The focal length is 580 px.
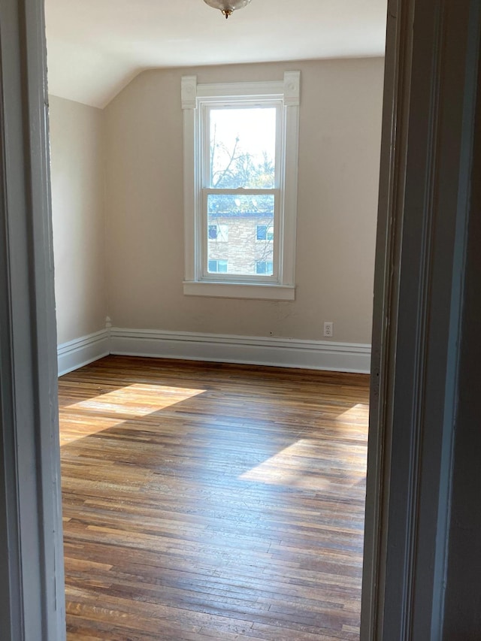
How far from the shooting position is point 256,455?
3230mm

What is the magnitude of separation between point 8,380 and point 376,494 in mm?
802

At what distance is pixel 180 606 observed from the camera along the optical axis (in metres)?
1.96

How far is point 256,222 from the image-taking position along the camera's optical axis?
499cm

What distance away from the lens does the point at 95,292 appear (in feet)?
17.1

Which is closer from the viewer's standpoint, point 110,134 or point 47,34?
point 47,34

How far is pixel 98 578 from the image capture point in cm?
211

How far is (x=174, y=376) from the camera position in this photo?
4.75 metres

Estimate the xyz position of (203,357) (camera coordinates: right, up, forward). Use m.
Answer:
(-0.34, -0.34, 5.27)

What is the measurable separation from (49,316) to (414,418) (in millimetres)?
827

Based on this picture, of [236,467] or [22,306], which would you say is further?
[236,467]

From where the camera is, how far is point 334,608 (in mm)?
1949

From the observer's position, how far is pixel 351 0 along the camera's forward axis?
3318mm

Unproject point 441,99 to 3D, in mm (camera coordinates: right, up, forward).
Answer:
(335, 368, 962)

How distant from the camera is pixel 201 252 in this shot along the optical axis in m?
5.16

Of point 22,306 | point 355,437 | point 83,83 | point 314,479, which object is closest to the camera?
point 22,306

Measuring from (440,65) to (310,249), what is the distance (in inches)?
155

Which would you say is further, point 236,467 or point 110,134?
point 110,134

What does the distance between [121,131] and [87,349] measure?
76.8 inches

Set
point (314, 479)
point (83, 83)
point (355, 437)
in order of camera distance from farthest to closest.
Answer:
point (83, 83) → point (355, 437) → point (314, 479)

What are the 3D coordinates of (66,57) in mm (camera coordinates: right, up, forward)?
(-1245, 1882, 4137)

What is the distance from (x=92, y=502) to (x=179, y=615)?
0.92 m

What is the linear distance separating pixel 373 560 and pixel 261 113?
4294 millimetres
